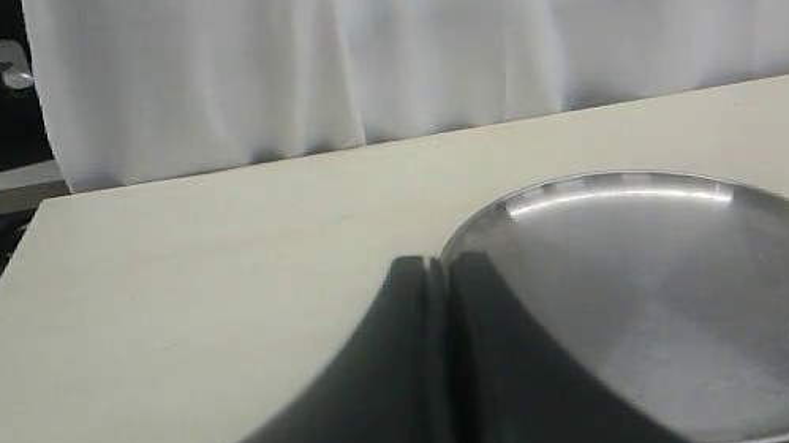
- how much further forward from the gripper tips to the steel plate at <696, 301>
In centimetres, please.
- 27.8 cm.
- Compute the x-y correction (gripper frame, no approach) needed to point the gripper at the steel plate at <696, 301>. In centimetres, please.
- 14.2 cm to the right; 16.7 cm down.
